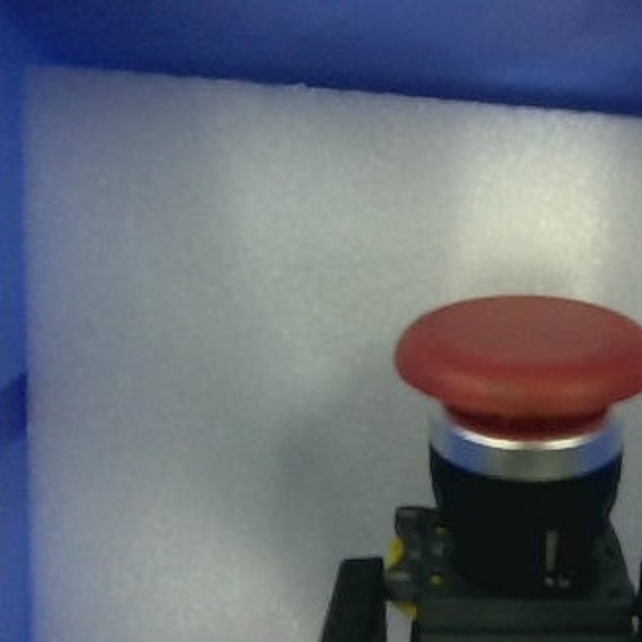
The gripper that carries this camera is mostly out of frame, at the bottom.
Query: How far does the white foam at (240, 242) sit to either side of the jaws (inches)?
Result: 1.8 in left
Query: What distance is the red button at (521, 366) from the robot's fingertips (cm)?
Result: roughly 5.9 cm
